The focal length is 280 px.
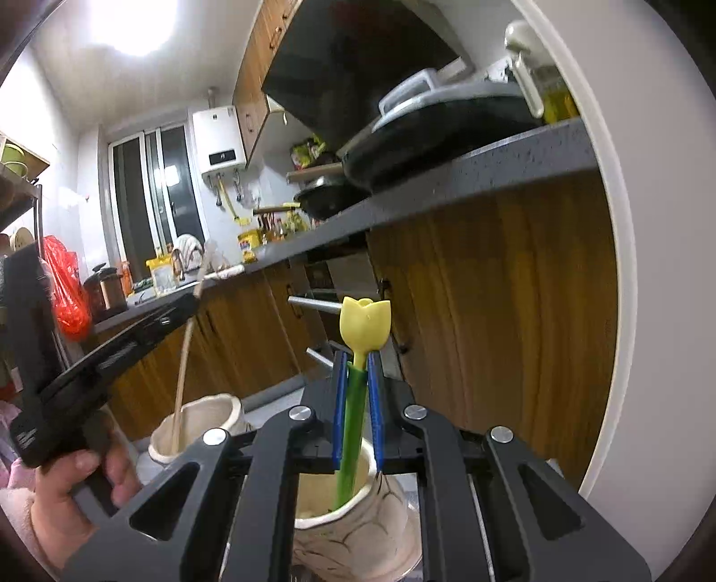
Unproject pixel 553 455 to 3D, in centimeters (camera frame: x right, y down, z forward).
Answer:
(28.9, 23.5, 26.9)

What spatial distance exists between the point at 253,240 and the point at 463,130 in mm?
1673

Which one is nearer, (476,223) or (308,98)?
(476,223)

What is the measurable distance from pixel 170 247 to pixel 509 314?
2.169 meters

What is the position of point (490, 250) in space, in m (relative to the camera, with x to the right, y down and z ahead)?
(0.160, -0.051, 0.295)

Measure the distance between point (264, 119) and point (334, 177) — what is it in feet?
2.142

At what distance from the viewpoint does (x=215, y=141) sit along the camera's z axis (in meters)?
1.591

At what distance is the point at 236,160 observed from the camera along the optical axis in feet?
5.549

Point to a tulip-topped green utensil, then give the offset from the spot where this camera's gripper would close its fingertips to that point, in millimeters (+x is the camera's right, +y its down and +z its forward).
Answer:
[365, 320], offset (3, -25, -10)

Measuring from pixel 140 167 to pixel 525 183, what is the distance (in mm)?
2476

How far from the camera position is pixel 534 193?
21.8 centimetres

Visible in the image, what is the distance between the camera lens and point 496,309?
1.037 ft

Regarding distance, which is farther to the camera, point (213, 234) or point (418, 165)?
point (213, 234)

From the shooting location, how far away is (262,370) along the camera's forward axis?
1.460 m

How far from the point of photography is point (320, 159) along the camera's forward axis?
1.455 meters

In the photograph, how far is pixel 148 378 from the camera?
3.706 feet

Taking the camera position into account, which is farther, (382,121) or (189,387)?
(189,387)

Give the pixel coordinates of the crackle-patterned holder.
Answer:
(358,537)

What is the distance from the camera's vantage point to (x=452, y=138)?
27.4 centimetres
